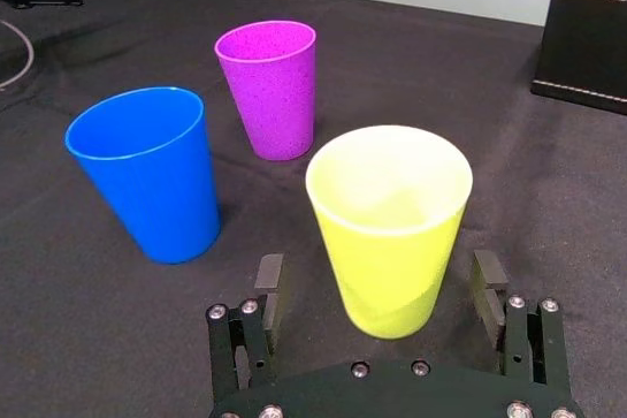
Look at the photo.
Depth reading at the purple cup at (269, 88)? 0.273m
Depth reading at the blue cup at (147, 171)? 0.199m
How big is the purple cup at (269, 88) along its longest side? 0.096m
